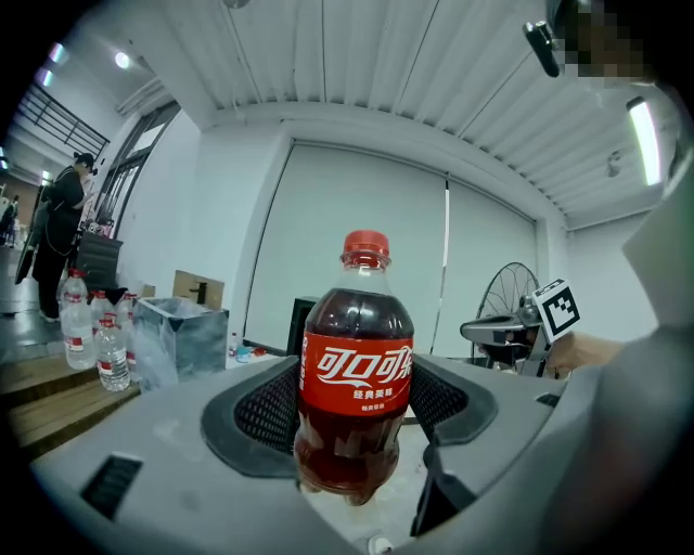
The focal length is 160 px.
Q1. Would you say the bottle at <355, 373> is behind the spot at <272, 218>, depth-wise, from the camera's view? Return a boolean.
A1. False

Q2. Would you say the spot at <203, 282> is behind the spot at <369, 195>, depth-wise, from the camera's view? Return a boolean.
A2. False

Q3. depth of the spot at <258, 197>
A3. 1.15 m.

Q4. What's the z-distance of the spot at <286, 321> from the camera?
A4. 1.30 m.

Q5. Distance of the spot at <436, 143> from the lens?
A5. 1.25 m.

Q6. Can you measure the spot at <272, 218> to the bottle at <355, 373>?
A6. 1.55 m.

